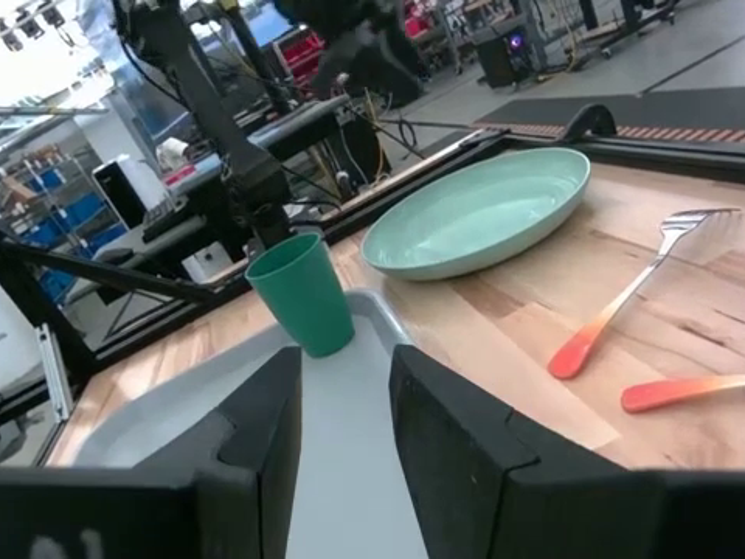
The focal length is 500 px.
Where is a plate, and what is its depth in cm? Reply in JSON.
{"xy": [491, 208], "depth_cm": 62.0}
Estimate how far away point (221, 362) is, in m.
0.577
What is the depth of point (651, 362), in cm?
30.1
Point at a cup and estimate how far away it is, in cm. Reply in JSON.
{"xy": [291, 277], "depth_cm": 45.1}
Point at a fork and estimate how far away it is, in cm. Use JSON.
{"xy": [682, 222], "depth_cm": 40.1}
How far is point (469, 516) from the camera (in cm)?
6.5
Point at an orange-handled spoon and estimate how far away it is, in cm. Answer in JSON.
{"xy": [646, 396], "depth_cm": 27.7}
